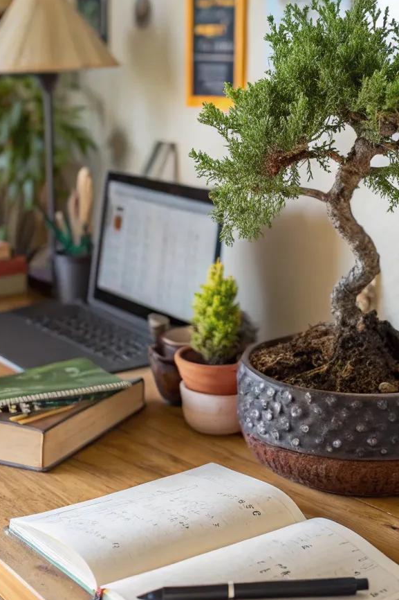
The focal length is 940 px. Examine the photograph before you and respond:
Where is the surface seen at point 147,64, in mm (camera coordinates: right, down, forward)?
(-108, -485, 1921)

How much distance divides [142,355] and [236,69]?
0.54 metres

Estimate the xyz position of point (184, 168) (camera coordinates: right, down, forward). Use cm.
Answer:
(-3, -26, 185)

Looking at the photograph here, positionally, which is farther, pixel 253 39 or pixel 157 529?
pixel 253 39

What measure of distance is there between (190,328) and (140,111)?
706 millimetres

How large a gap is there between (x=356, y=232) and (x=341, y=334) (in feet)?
0.40

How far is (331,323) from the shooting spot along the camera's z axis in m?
1.17

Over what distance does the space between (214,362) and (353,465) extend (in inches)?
12.1

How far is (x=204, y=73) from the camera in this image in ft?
5.74

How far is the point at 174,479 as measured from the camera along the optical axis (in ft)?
3.56

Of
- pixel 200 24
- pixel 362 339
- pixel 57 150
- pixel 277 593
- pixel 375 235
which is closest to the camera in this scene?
pixel 277 593

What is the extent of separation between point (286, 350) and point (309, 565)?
1.10 feet

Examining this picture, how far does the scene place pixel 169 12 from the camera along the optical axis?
6.01ft

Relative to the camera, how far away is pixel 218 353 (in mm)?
1281

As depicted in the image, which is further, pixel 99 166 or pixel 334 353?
pixel 99 166

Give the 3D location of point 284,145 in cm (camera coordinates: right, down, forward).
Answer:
(9, -16, 96)

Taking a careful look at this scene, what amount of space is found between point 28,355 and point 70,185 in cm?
84

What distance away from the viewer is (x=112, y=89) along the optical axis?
206 cm

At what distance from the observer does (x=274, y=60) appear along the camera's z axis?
0.99 meters

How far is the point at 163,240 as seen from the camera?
1.64m

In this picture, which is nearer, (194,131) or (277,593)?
(277,593)

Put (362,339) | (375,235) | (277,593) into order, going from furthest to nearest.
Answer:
(375,235)
(362,339)
(277,593)

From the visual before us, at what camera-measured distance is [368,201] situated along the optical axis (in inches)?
57.1
